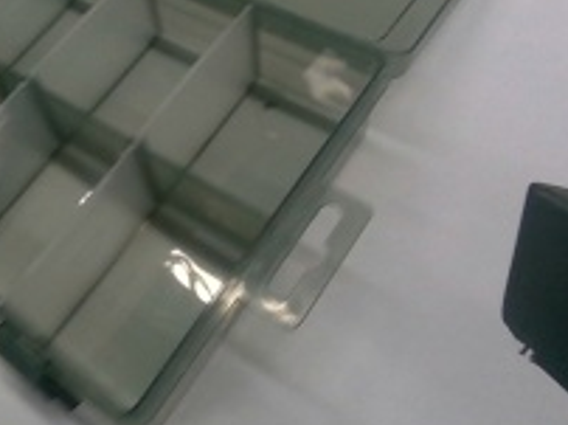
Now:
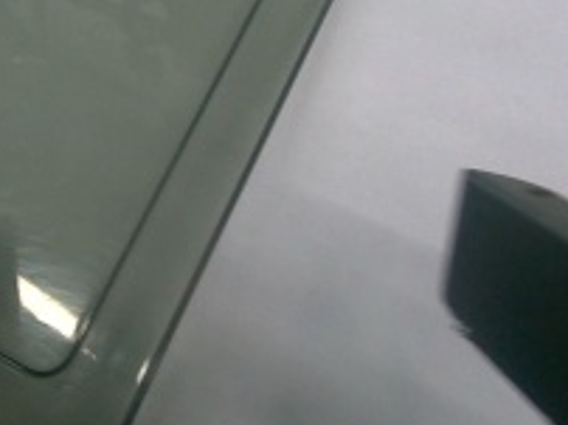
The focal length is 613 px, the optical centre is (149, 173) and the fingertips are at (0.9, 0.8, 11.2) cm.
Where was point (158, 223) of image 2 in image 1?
[413, 18]
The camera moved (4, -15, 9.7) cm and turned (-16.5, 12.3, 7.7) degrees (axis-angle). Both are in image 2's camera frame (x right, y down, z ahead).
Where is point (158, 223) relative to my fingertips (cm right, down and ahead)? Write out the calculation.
Same point in image 1: (413, 18)
Lens distortion: small
Without the rotation = (413, 18) rotated by (16.5, -12.3, -7.7) degrees = (255, -202)
Parallax in y = -202 - 223 = -425 px
Pixels from centre = -202 - 173 = -375 px
Depth = (focal length × move down - pixels from centre × move ahead) / parallax = (613 × (-15) - (-375) × 9.7) / (-425) = (-9195 - (-3637.5)) / (-425) = -5557.5 / (-425) = 13.1 cm
Right of the camera = (x - centre x) × depth / focal length = (158 - 149) × 13.1 / 613 = 0.2 cm
Down from the camera = (y - centre y) × depth / focal length = (223 - 173) × 13.1 / 613 = 1.1 cm
From the fingertips = (right, down, depth) - fingertips = (0.2, 1.1, 13.1) - (0.9, 0.8, 11.2) = (-0.7, 0.3, 1.9) cm
Would the fingertips close on that exact spot? no
